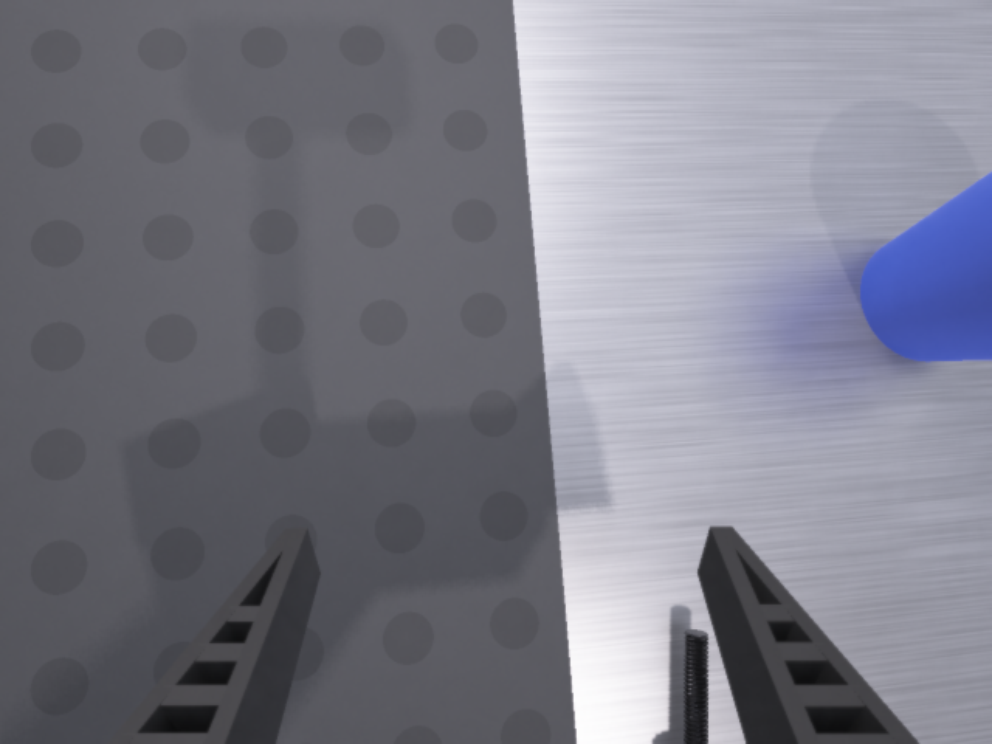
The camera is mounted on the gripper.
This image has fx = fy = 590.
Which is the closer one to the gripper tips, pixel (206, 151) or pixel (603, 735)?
pixel (603, 735)
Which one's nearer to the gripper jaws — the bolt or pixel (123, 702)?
the bolt
